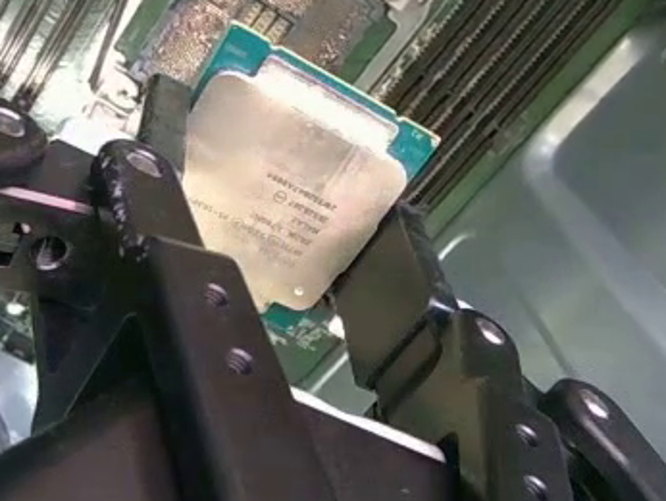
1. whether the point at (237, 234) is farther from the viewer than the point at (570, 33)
No
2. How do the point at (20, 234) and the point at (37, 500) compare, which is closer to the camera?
The point at (37, 500)
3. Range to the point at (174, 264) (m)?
0.085 m
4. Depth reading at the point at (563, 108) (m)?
0.251 m
